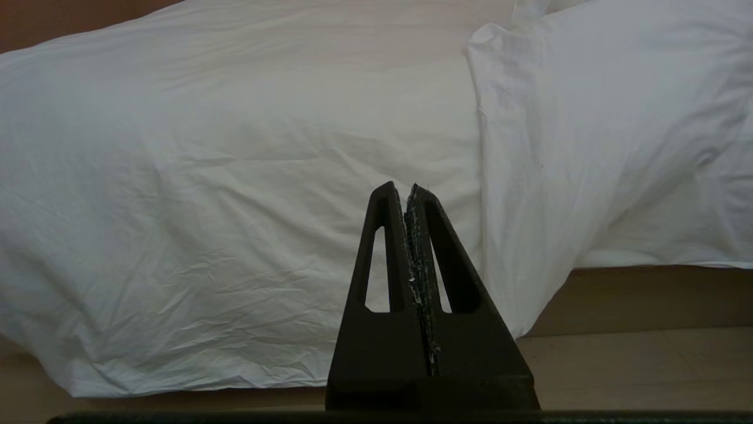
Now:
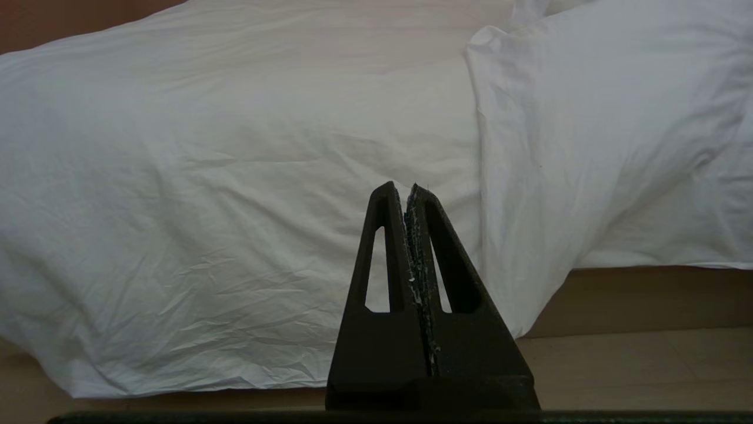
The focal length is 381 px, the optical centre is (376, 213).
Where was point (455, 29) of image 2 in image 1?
[456, 27]
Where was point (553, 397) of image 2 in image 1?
[552, 397]
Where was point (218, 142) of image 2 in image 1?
[217, 141]
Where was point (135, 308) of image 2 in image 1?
[135, 308]
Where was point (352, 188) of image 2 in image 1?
[352, 187]
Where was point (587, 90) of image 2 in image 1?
[588, 89]
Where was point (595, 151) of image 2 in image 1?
[596, 150]
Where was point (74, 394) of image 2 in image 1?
[74, 393]
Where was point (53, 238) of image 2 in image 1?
[52, 237]
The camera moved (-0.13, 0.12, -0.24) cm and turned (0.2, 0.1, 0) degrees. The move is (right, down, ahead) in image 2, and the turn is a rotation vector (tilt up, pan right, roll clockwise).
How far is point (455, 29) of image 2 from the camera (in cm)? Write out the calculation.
In image 1: (456, 27)
Lens distortion: small
With the camera's turn undone = (456, 27) rotated by (-0.2, -0.1, 0) degrees = (455, 29)
Shift in x = 455 - 455 = 0 px, too small to triangulate
Depth ≈ 87.0 cm
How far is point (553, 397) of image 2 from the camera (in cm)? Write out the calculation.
In image 1: (552, 397)
Lens distortion: small
With the camera's turn undone = (552, 397) rotated by (-0.2, -0.1, 0) degrees = (551, 398)
Shift in x = 551 - 553 = -2 px, too small to triangulate
Depth ≈ 78.4 cm
